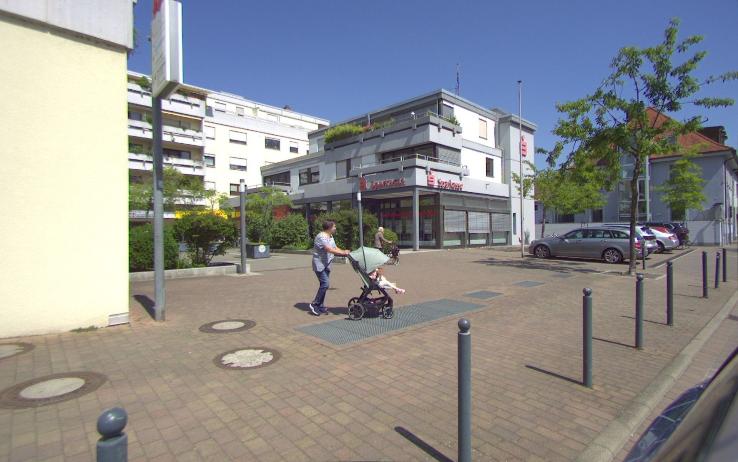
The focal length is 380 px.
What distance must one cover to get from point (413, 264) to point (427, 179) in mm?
7741

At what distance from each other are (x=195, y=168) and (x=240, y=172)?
215 inches

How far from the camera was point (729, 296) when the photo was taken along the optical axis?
8.40 meters

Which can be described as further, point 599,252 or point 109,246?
point 599,252

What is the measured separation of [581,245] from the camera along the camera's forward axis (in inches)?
641

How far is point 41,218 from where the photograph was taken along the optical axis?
4.94m

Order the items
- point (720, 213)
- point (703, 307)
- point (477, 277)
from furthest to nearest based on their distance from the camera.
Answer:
point (720, 213) > point (477, 277) > point (703, 307)

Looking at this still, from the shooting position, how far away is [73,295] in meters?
5.15

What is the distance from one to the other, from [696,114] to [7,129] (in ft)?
51.0

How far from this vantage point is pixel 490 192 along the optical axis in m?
26.3

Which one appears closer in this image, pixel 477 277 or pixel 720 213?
pixel 477 277

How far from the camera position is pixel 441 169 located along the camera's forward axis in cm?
2240

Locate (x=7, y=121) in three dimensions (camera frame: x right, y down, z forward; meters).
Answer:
(-4.42, -1.26, 4.72)

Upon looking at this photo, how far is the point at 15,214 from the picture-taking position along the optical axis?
477 cm

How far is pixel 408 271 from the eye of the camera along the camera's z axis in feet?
40.6

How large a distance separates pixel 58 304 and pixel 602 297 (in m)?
9.64

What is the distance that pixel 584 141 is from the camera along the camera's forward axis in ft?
41.0

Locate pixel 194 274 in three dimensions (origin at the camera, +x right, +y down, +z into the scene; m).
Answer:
(-5.31, 1.45, 11.96)

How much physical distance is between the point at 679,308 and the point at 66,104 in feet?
34.6

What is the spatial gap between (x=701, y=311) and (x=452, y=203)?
16.4 meters

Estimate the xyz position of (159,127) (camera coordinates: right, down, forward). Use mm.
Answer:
(-3074, -1435, 5742)

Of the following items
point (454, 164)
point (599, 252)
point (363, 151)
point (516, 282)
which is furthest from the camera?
point (363, 151)
